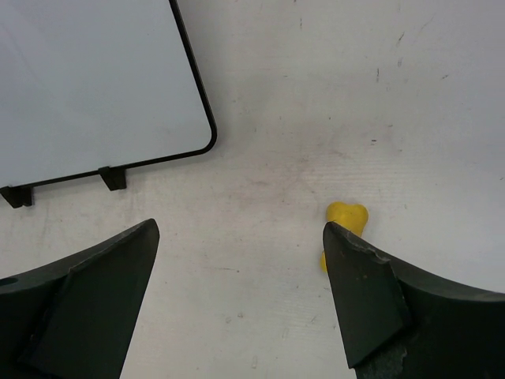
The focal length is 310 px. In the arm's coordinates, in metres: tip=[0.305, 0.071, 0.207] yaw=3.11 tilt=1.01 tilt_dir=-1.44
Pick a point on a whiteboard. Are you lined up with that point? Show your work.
Whiteboard: at (102, 88)
Where the gripper would land if lowered straight down: (290, 227)
Offset right in the image ≈ -0.176 m
Offset up in the image ≈ 0.135 m
Image right, in the arm's axes = (cos(yaw), sin(yaw)) = (cos(3.11), sin(3.11)) = (-1.000, 0.032)
Image up, in the arm's axes = (-sin(yaw), cos(yaw)) = (-0.032, -1.000)
Move = offset right * image right + offset up * image up = -0.176 * (-1.000, 0.032) + 0.135 * (-0.032, -1.000) = (0.172, -0.141) m
Target = tip + move = (0.305, 0.071) + (0.172, -0.141) = (0.477, -0.070) m
Length of the move = sqrt(0.172^2 + (-0.141)^2) = 0.222 m
Lined up (within 0.02 m)? 0.222 >= 0.02, so no
